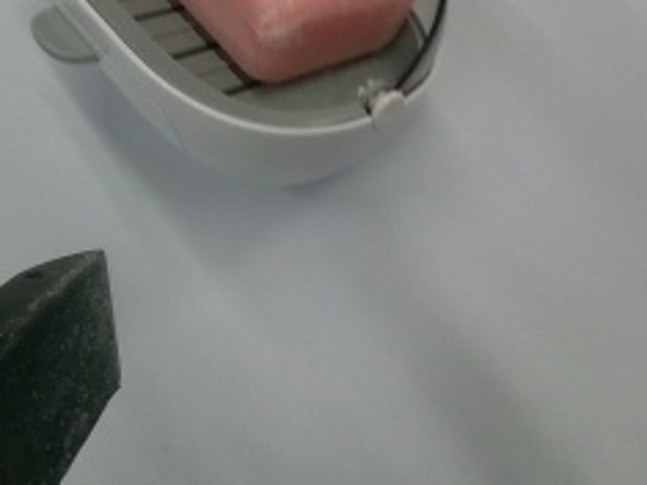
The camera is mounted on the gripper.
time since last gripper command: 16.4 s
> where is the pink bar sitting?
in the soap dish
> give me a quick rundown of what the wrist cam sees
A white and grey soap dish with a pink bar of soap in it is partly in view at the top, on a plain pale surface. A dark, angular piece, probably a gripper finger, pokes in at the lower left. The rest of the surface is empty apart from soft shadows.
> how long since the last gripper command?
It has been 16.4 s since the last gripper command.
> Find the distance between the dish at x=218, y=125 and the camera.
Approx. 133 mm
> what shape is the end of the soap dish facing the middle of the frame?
rounded
